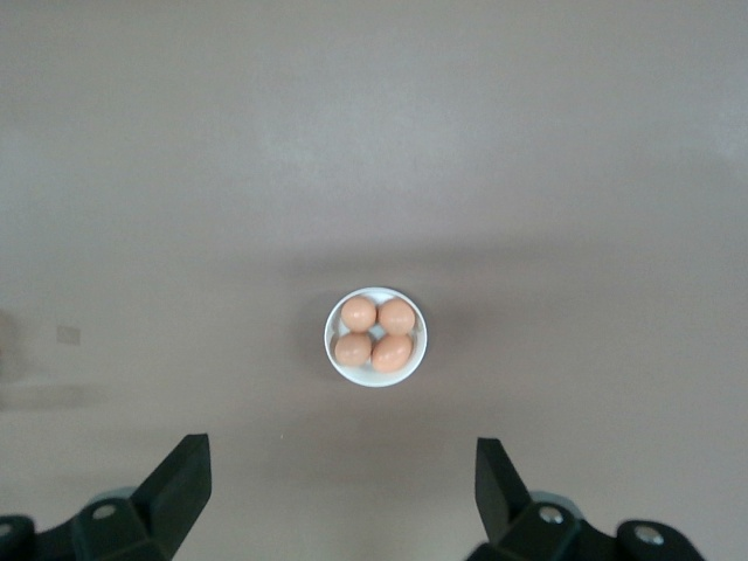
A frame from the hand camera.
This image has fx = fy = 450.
[request] Current distance from fingertips to the white bowl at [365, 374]? I need it in centimeters. A rough figure will do. Digits only.
[reply] 38
[request] From the tips of the fingers, how far forward along the approach axis is the brown egg at [393, 350]? I need it in centimeters. A rough figure will do. Digits only.
[reply] 36
[request] Check whether the brown egg at [393, 350] lies right of the TCP. True or false?
[reply] true
